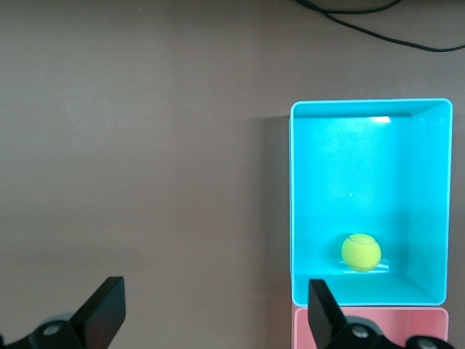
Q: On a centred gripper, which side is a bumper pad against the tennis ball least needed, right or left?
A: Left
Q: Suppose two copies of the pink bin @ (400, 324) slid sideways at the same speed in opposite directions. Which way, left or right, is the one that exits the photo first going?
A: Right
Q: If the left and right halves of the photo were swapped, would the tennis ball end up in the right half?
A: No
